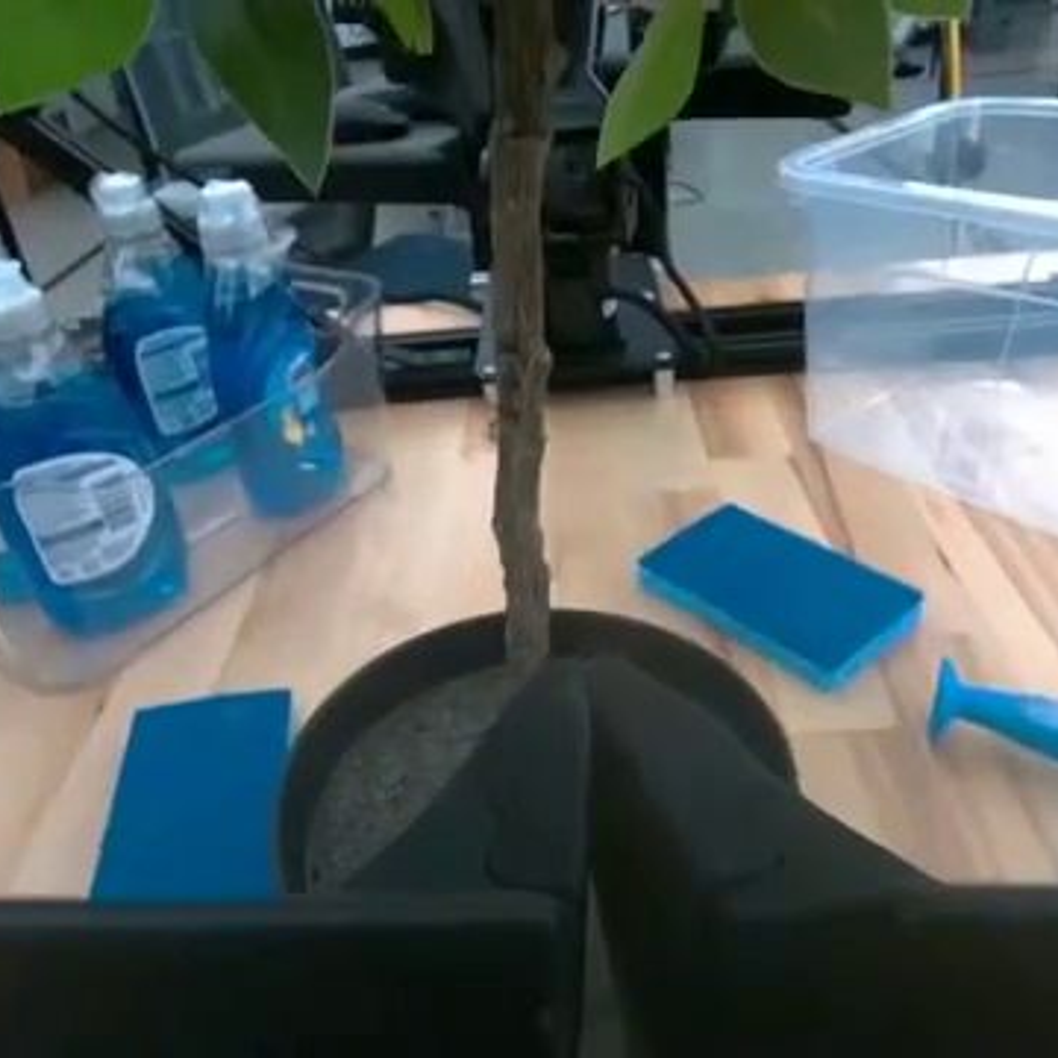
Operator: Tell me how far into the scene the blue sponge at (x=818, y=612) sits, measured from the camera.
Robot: Approx. 39 cm.
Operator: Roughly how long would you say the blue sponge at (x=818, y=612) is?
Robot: Approx. 11 cm.
